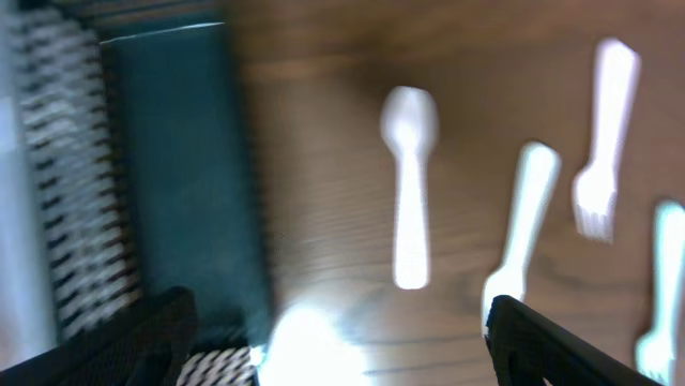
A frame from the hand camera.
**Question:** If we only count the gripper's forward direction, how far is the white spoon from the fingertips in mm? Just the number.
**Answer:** 193

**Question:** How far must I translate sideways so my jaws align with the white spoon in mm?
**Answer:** right by 57

